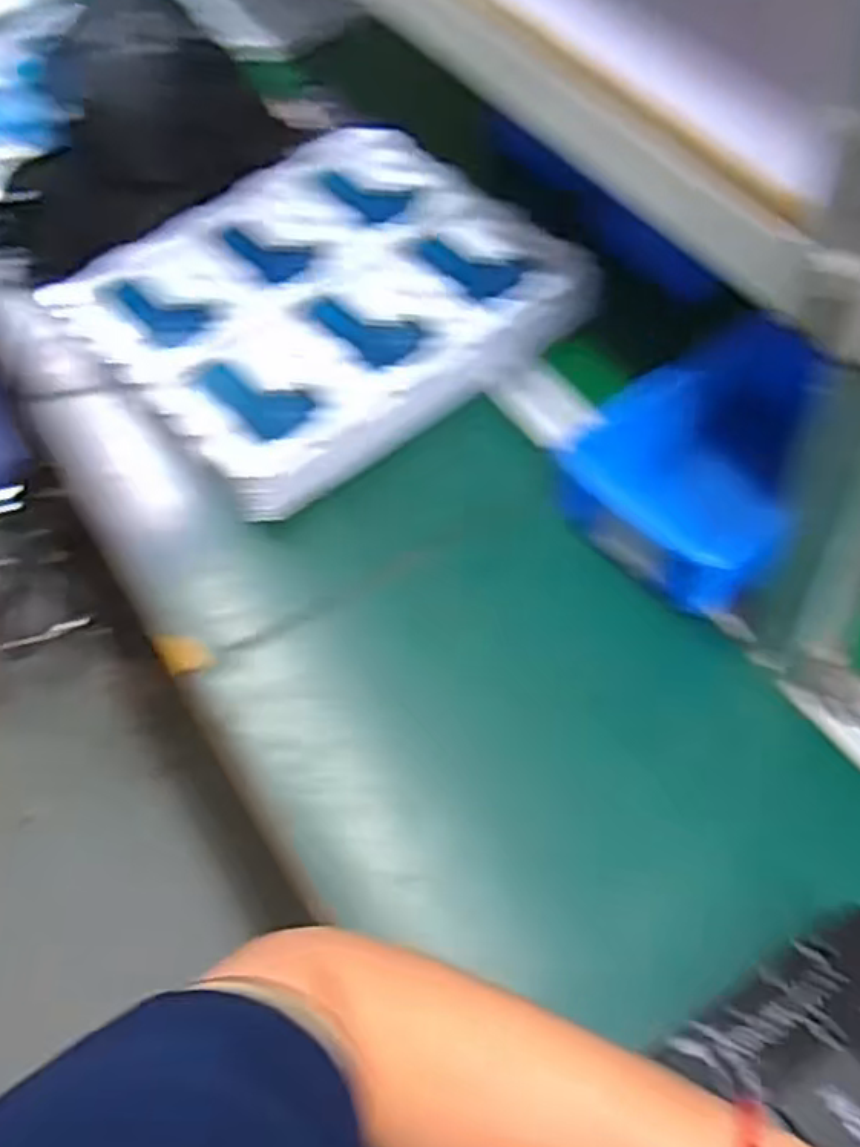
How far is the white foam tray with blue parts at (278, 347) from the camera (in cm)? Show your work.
Endpoints: (34, 302), (592, 274)
Actual size ~ 44.3 cm
Size in the image = sqrt((592 - 34)**2 + (302 - 274)**2) = 559 px
Focal length ~ 960 px
Distance from the camera = focal length * actual size / size in the image = 960 * 44.3 / 559 = 76.1 cm
